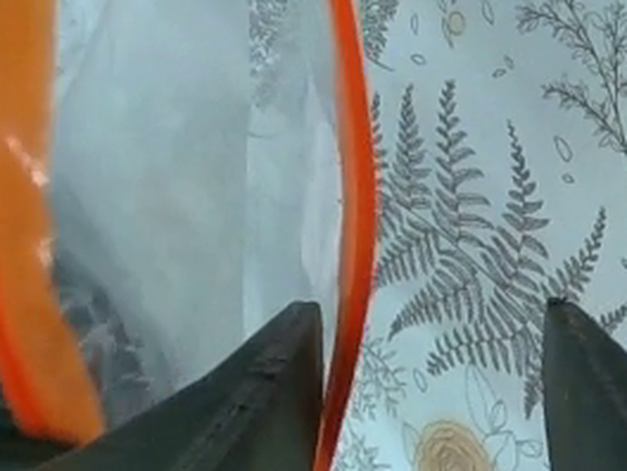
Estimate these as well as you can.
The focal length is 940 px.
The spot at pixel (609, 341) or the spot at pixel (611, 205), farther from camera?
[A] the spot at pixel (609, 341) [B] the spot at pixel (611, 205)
[B]
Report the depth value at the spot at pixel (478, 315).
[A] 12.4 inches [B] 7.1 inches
[A]
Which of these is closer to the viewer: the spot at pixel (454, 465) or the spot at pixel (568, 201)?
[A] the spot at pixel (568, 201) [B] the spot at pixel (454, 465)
[A]
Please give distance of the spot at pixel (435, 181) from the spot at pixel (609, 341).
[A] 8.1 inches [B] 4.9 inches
[A]
